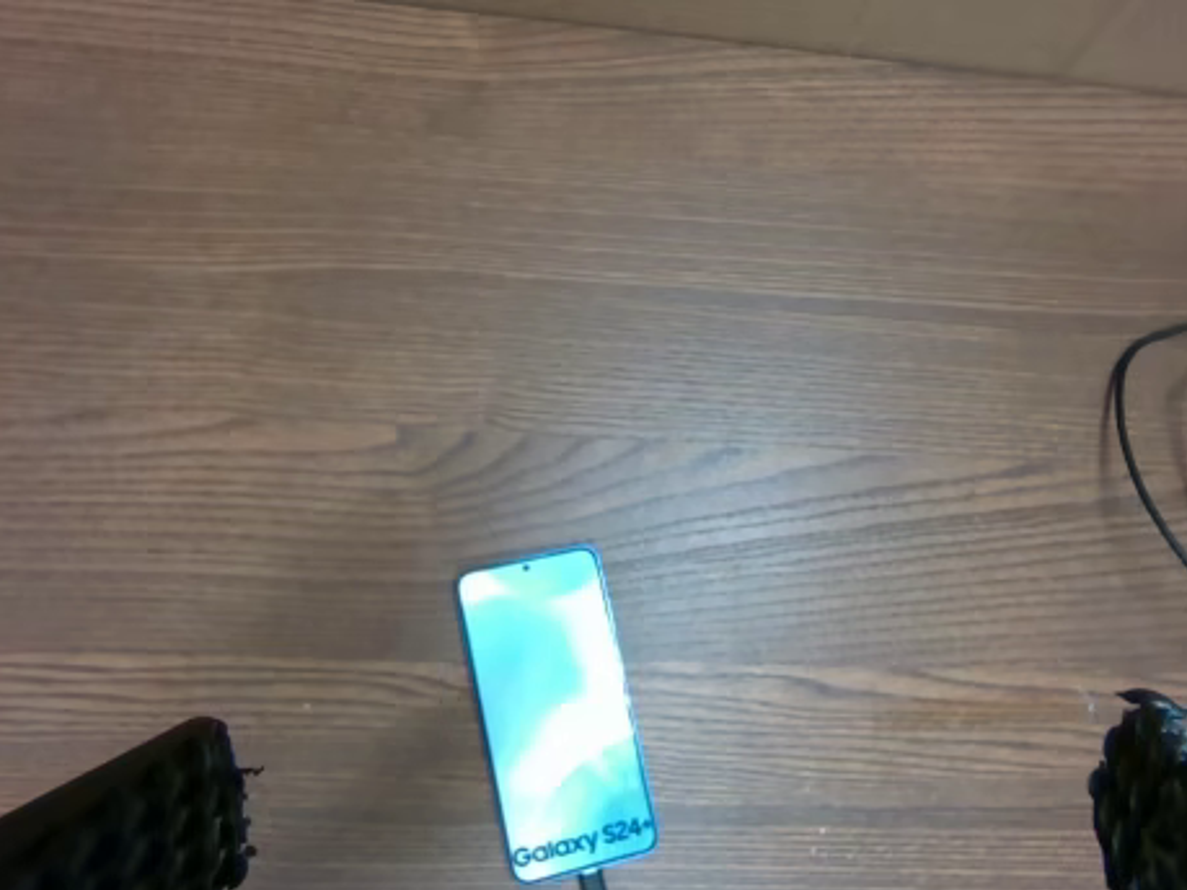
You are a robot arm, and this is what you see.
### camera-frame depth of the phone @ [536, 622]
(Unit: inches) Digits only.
17.1

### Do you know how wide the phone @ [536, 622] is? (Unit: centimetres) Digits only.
7.4

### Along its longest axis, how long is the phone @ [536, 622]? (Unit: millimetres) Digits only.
156

